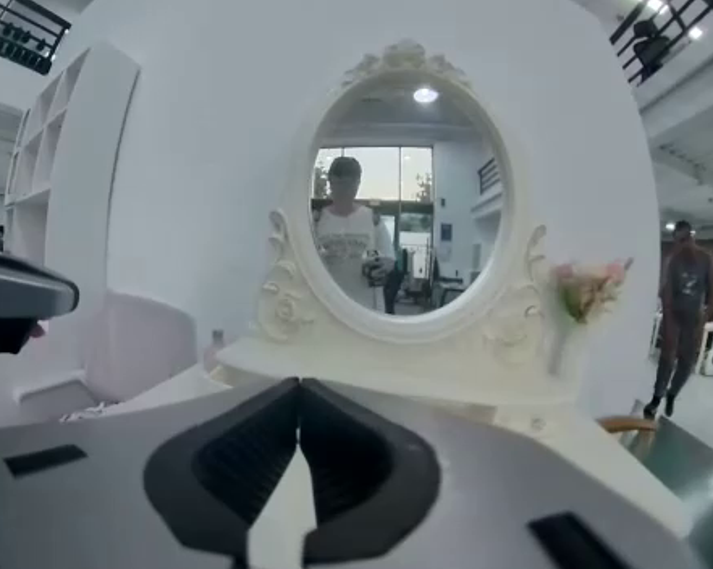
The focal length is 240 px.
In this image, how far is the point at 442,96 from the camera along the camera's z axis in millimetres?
509

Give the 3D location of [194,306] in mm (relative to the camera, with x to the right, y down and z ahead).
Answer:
(-470, 75, 617)

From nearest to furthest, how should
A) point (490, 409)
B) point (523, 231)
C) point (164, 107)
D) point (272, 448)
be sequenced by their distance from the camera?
point (272, 448), point (490, 409), point (523, 231), point (164, 107)

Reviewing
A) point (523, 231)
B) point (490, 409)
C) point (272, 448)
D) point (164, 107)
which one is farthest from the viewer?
point (164, 107)

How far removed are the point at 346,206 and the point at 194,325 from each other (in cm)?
55.8

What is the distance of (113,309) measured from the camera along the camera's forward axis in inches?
23.69

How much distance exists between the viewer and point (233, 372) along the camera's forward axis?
0.446m

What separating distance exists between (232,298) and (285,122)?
19.82 inches

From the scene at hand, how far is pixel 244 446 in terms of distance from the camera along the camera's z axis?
71 mm

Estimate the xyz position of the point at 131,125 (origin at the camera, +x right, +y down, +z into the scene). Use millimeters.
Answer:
(-862, -627, 579)

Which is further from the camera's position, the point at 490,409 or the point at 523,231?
the point at 523,231

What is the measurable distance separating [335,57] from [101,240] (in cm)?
105.1

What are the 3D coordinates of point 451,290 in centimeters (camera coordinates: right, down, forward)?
(22.1, 1.5, 56.9)

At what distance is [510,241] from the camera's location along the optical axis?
1.598 feet

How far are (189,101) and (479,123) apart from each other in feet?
2.871

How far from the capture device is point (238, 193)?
575 mm

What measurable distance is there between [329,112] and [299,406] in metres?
0.598

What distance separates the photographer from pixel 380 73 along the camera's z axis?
466mm

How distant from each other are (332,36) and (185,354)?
3.337ft

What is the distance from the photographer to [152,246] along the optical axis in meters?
0.618

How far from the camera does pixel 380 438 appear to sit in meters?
0.071

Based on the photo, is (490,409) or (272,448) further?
(490,409)

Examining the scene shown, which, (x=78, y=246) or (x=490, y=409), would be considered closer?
(x=490, y=409)
